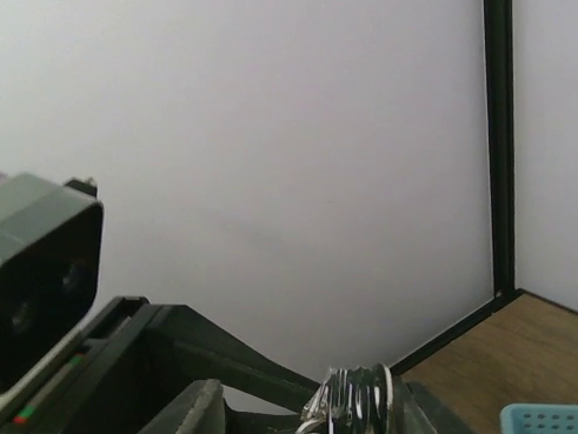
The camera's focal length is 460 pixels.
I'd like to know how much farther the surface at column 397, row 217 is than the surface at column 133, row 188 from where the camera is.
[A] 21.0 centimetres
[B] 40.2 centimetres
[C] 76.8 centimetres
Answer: A
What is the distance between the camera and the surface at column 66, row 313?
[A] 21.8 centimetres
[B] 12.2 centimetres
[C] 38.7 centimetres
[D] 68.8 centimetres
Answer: B
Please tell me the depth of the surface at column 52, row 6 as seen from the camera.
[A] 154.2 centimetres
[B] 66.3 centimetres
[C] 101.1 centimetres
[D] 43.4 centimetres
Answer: D
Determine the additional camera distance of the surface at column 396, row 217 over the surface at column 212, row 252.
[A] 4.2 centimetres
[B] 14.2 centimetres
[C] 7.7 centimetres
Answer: B
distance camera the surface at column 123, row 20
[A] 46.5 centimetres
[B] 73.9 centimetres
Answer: A
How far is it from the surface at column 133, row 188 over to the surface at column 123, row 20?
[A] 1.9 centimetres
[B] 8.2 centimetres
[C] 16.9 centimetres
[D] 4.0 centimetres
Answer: C
